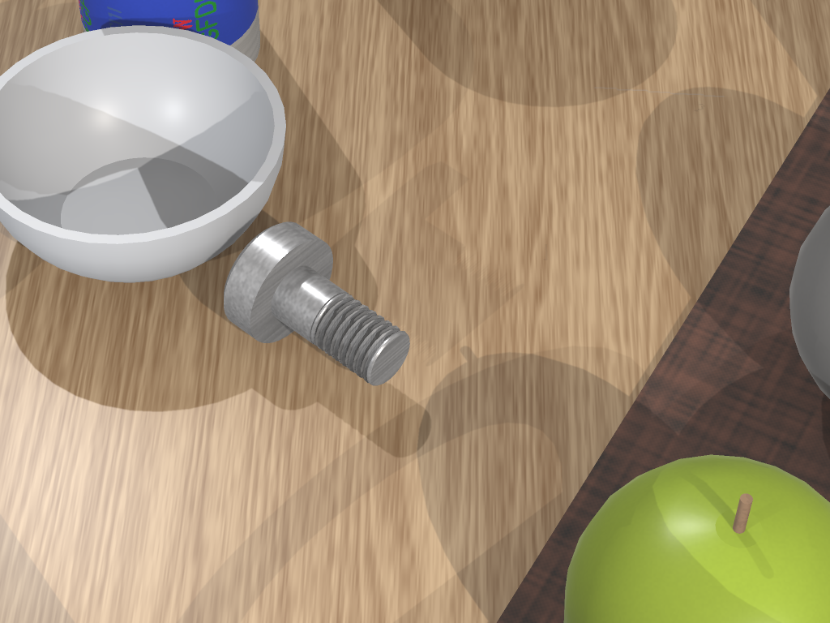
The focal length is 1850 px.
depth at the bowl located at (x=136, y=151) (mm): 516
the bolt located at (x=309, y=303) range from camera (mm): 458
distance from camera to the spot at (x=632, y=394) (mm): 468
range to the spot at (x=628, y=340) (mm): 480
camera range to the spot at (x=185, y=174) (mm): 512
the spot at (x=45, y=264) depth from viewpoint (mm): 495
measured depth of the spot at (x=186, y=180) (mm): 511
